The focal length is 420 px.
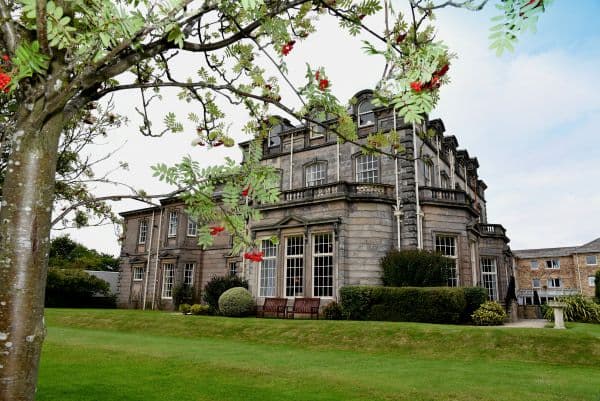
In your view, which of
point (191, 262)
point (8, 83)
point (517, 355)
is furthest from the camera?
point (191, 262)

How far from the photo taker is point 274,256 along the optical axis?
20297 millimetres

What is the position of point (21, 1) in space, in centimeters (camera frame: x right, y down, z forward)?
(-153, -109, 232)

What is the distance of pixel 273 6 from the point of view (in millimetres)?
3854

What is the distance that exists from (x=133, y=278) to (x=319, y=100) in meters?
31.8

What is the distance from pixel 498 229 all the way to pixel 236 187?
24152 millimetres

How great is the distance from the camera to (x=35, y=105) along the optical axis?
2770mm

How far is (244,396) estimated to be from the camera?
19.0 feet

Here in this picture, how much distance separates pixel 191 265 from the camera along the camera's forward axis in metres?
30.1

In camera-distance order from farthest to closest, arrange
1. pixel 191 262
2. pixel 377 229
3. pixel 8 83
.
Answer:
pixel 191 262
pixel 377 229
pixel 8 83

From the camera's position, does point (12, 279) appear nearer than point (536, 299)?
Yes

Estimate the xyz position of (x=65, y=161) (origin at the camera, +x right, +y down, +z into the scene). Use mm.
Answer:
(-6351, -1056, 11422)

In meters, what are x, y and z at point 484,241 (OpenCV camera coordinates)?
(10.47, 2.33, 23.94)

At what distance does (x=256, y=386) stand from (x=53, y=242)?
167 ft

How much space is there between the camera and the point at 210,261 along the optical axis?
2950 cm

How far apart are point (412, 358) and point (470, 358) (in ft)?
4.74

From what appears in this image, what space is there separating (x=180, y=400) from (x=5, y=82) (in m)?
4.47

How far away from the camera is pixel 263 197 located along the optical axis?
3684 mm

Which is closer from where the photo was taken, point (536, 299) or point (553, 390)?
point (553, 390)

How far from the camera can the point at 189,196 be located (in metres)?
3.71

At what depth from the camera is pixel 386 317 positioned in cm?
1623

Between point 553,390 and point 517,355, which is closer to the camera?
point 553,390

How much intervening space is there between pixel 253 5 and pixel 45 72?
144cm
